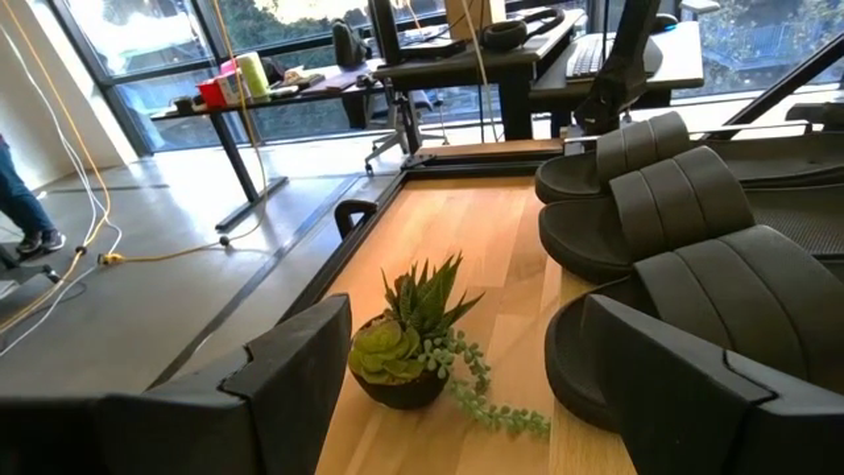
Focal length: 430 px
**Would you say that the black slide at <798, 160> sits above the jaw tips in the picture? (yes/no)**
yes

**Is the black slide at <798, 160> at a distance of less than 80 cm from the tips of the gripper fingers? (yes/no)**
yes

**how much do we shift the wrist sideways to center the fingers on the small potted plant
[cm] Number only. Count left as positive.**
+2.6

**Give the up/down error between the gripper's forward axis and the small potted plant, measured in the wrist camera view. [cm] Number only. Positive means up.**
-16.1

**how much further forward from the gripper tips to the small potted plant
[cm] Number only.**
22.6

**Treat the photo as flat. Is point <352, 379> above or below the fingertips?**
below

